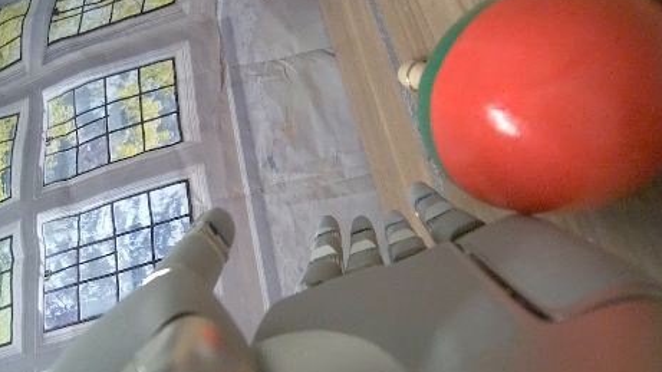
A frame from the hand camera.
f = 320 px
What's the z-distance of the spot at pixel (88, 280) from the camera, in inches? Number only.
19.4

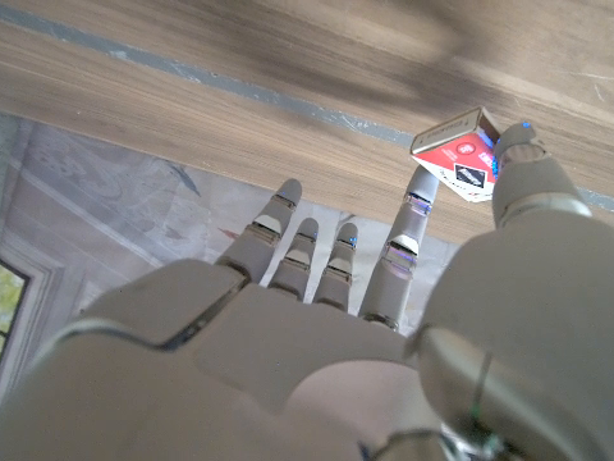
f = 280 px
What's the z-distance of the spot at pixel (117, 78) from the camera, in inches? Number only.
10.7

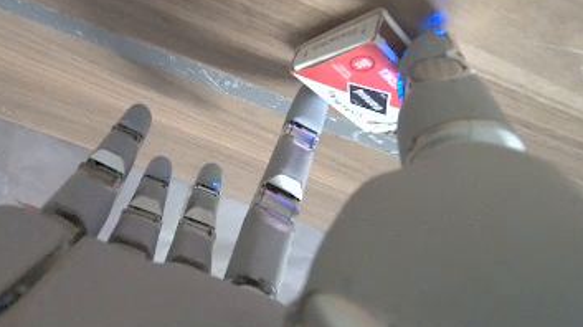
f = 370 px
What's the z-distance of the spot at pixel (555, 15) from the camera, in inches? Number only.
5.1

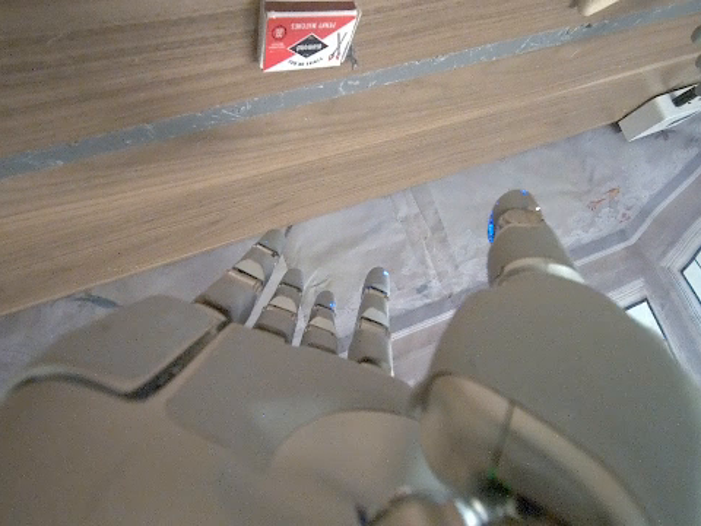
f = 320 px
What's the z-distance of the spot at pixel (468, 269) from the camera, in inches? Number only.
20.9

